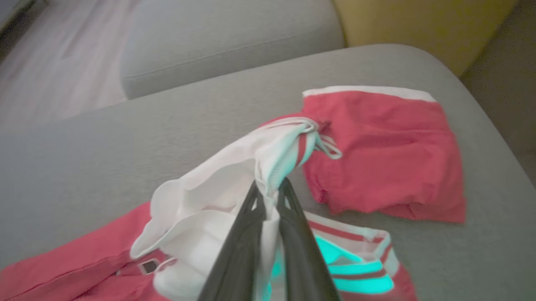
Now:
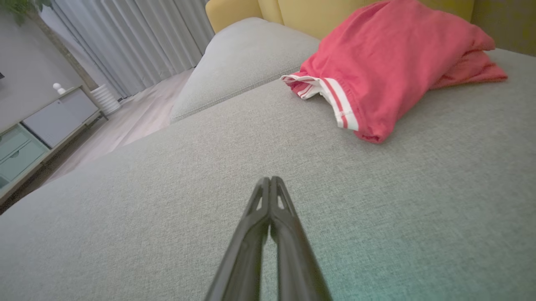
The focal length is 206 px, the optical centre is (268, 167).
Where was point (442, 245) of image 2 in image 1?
out of view
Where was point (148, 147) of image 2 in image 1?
[89, 166]
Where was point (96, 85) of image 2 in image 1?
out of view
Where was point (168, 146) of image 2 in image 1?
[112, 178]
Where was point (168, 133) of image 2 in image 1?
[112, 146]
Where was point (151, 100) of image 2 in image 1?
out of view
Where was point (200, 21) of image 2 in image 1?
out of view
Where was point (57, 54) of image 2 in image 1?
out of view
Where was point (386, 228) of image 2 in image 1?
out of view
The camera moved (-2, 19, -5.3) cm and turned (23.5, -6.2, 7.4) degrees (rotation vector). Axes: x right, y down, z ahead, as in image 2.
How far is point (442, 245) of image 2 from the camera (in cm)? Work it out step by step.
Match in image 1: out of view, so can't triangulate
Estimated depth ~ 12.2 cm
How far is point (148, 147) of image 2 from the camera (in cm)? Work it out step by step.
Match in image 1: (89, 166)
Lens distortion: small
With the camera's turn undone = (89, 166) rotated by (-23.5, 6.2, -7.4) degrees = (116, 275)
Parallax in y = 275 - 147 = 128 px
Pixels from centre = 275 - 167 = 108 px
Depth = (focal length * move down - pixels from centre * move ahead) / parallax = (206 * 19 - 108 * (-5.3)) / 128 = (3914 - (-572.4)) / 128 = 4486.4 / 128 = 35.0 cm
